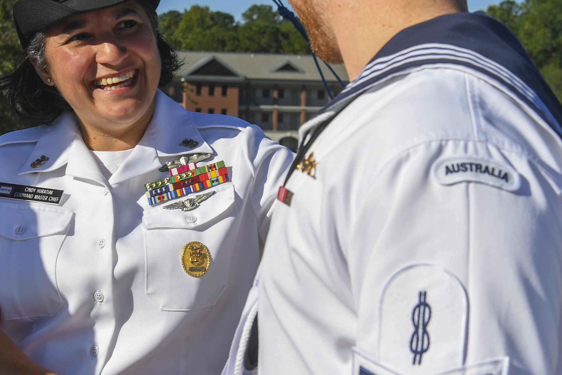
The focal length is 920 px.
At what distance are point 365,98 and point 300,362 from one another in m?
0.38

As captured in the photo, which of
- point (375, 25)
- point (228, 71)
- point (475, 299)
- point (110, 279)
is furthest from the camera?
point (228, 71)

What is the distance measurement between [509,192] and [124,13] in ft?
5.83

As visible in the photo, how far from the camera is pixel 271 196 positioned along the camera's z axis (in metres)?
2.55

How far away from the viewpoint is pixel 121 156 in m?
2.68

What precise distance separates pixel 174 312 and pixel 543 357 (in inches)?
58.1

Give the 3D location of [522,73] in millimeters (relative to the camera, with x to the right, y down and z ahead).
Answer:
(337, -159, 1281)

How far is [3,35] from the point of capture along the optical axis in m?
20.5

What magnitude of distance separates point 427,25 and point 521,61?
144mm

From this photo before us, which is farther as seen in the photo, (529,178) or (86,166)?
(86,166)

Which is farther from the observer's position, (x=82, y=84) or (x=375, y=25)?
(x=82, y=84)

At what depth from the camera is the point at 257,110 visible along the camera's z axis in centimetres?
7615

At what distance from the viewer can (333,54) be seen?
1589mm

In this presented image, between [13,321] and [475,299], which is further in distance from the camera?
[13,321]

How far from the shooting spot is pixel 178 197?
254cm

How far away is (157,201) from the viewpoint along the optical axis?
2.56 m

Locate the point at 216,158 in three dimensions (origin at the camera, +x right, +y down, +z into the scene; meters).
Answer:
(-0.19, -0.09, 2.66)

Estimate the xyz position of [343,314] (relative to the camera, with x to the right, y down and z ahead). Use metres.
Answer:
(0.08, 0.17, 1.24)

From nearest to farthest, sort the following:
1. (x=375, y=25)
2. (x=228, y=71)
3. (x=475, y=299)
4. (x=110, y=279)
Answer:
(x=475, y=299), (x=375, y=25), (x=110, y=279), (x=228, y=71)

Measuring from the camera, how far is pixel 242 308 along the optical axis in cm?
261

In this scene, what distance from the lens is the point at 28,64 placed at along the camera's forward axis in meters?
2.84

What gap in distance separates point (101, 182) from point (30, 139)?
0.33 metres

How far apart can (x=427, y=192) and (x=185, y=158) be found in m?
1.61
